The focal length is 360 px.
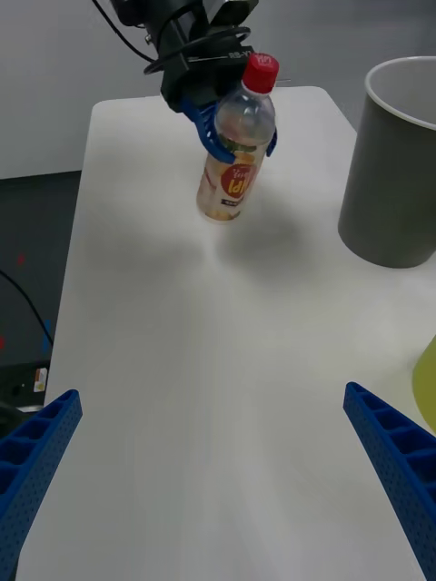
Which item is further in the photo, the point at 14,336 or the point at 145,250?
the point at 14,336

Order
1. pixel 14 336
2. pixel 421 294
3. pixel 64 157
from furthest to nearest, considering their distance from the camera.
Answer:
pixel 64 157, pixel 14 336, pixel 421 294

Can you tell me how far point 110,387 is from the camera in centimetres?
39.8

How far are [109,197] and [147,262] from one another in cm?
15.9

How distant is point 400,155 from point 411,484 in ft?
1.377

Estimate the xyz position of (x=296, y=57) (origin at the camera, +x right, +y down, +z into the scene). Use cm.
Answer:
(36.3, -104.1, 155.7)

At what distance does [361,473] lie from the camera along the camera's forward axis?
36.2cm

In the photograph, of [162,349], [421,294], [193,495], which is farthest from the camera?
[421,294]

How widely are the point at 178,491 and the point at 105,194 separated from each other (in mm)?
458

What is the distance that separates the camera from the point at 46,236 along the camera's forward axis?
1.615 m

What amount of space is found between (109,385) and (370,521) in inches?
11.67

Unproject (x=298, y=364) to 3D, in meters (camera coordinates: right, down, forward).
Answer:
(0.102, 0.087, 0.435)

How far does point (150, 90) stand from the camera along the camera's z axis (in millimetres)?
1549

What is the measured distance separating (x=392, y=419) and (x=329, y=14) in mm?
1843

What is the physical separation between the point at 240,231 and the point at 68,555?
44.5 centimetres

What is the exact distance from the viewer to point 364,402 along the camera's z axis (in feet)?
0.479

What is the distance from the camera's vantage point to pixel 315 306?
491mm

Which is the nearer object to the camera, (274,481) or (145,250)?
(274,481)

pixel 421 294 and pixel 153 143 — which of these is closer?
pixel 421 294

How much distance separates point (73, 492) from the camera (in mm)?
334

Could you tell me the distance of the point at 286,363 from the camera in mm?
434

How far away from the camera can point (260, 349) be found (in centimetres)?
44.3

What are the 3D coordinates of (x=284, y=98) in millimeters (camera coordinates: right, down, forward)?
(173, -478, 868)
